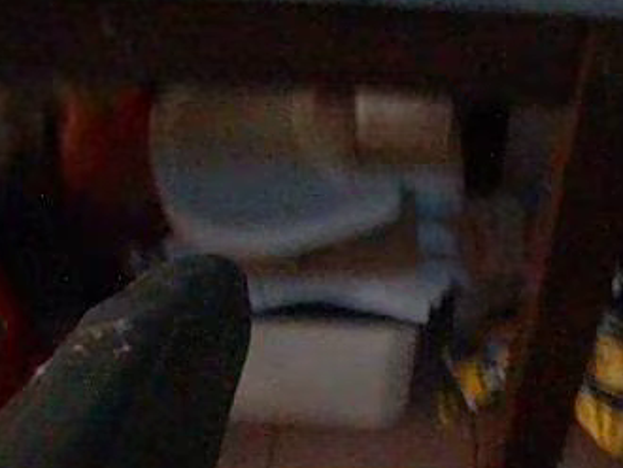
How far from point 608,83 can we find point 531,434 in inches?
15.45

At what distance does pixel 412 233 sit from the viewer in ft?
3.224

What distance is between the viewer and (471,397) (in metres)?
1.074

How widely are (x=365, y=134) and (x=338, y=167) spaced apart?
2.17 inches

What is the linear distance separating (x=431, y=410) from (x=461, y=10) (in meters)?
0.712

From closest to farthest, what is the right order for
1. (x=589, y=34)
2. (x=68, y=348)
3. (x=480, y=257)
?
(x=68, y=348), (x=589, y=34), (x=480, y=257)

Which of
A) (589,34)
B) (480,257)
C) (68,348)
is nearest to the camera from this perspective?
(68,348)

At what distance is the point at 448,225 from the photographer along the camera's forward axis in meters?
0.990

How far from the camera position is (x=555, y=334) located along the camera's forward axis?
670 millimetres

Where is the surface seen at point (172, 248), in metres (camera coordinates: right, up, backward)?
(-0.185, -0.021, -1.083)

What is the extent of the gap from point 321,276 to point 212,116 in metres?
0.238

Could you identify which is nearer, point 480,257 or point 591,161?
point 591,161

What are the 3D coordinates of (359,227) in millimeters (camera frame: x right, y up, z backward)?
(62, 7, -979)

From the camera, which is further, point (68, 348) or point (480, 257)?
point (480, 257)

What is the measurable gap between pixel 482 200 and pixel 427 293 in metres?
0.162

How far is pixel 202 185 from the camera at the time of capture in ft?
3.298

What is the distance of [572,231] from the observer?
1.961 ft

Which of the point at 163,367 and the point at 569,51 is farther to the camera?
the point at 569,51

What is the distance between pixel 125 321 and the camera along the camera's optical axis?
0.262ft

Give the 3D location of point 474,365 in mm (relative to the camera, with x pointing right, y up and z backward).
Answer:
(229, -185, -1059)

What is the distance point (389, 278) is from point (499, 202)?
198 mm

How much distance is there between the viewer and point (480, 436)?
3.431 ft

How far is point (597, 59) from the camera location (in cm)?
51.0
